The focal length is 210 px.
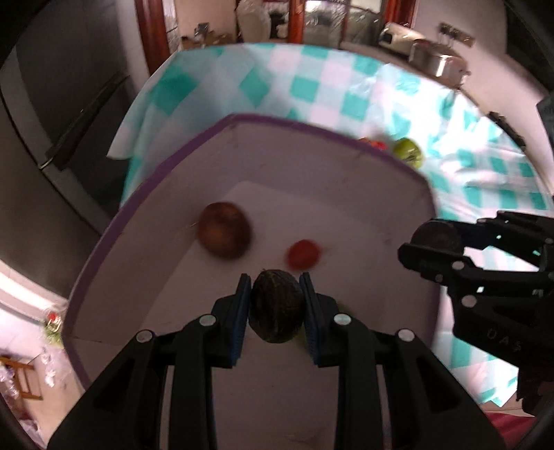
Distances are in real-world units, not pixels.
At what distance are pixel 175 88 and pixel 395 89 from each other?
426mm

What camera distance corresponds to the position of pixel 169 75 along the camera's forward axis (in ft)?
0.55

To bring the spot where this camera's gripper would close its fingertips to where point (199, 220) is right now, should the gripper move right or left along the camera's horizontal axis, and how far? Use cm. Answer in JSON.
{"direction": "left", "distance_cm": 8.0}

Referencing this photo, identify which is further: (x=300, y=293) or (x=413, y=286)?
(x=413, y=286)

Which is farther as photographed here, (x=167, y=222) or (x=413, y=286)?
(x=167, y=222)

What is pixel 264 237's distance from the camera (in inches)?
10.38

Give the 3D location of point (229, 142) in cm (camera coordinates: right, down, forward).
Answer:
(-5.7, -10.5, 24.3)

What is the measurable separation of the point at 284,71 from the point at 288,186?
268 mm

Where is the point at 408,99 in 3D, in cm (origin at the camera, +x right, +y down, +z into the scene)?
(29.2, -28.5, 34.0)

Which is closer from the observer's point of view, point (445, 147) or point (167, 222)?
point (167, 222)

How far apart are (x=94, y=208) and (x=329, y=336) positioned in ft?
1.71

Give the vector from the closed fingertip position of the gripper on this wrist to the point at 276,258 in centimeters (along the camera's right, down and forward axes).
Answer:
(0.1, 0.0, 12.0)

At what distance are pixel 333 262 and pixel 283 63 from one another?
393 mm

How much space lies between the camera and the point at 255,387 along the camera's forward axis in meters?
0.17

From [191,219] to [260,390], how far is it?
8.20 inches

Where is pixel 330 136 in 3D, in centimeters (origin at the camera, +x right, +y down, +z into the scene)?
(5.9, -9.9, 21.0)

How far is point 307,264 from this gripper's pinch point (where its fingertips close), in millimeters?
101

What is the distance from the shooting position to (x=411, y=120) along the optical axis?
362mm

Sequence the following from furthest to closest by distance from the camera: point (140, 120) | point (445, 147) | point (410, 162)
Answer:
point (445, 147) → point (410, 162) → point (140, 120)

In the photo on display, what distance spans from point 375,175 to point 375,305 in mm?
148

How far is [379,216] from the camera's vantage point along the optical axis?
0.25m

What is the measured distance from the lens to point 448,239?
4.10 inches

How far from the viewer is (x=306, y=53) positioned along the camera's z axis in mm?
327

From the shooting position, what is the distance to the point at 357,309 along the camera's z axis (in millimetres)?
217

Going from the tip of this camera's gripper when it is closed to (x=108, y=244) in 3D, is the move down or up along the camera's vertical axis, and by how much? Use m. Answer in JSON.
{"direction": "up", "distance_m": 0.022}

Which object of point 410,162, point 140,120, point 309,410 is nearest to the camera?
point 309,410

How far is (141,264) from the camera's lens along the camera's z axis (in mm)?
183
